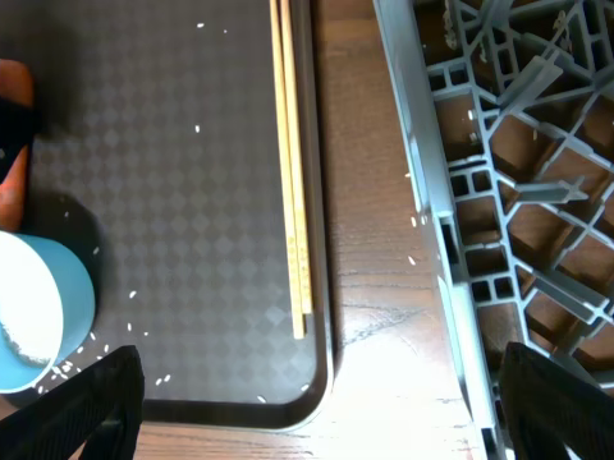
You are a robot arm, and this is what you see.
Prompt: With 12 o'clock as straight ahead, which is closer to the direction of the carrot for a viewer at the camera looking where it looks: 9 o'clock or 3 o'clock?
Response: 9 o'clock

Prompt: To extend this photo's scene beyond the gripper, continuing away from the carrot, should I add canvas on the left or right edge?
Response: right

